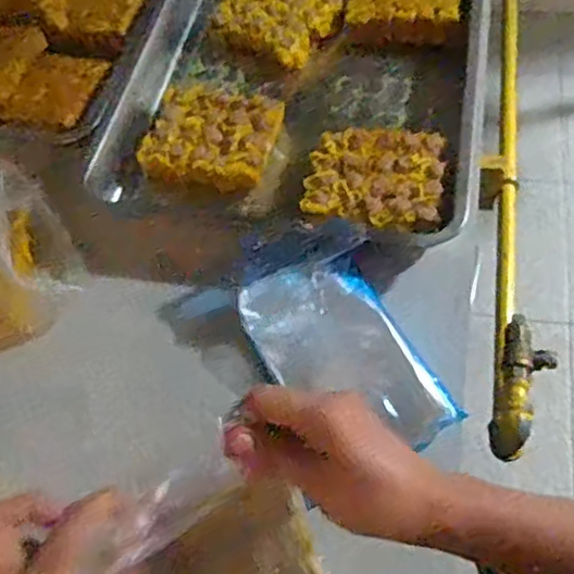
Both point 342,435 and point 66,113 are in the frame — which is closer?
point 342,435

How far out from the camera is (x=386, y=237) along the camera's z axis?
2.086 feet

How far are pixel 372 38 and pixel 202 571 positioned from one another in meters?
0.611

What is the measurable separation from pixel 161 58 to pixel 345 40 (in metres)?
0.227

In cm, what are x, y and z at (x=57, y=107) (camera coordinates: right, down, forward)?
(-26.4, -20.7, 77.7)

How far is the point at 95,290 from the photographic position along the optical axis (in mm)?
668

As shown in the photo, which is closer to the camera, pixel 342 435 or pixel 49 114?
pixel 342 435

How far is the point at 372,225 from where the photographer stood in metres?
0.650

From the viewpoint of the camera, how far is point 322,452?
15.30 inches

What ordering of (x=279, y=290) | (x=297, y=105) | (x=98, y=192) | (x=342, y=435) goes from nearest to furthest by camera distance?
(x=342, y=435), (x=279, y=290), (x=98, y=192), (x=297, y=105)

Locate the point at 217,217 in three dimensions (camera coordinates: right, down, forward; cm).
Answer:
(-7.0, -7.0, 69.3)

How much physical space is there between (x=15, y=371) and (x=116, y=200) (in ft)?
0.651

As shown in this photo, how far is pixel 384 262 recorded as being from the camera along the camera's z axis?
630 mm

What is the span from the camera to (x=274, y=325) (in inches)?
24.43

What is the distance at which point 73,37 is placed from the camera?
2.728 ft

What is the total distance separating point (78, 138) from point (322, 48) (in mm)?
310

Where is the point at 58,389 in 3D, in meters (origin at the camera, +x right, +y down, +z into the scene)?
(-0.218, 0.097, 0.659)

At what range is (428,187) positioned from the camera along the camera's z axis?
0.662 m

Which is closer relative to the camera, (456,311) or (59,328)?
(59,328)

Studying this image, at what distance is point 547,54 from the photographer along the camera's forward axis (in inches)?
85.62

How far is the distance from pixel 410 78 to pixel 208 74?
0.243 m

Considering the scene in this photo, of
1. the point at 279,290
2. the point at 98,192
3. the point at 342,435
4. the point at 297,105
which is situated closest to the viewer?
the point at 342,435

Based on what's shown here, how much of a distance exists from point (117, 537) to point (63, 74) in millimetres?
609
